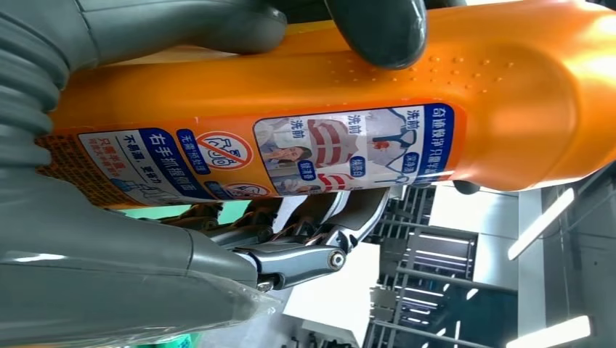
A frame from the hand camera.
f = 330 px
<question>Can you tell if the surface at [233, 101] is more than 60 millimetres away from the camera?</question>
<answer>Yes</answer>
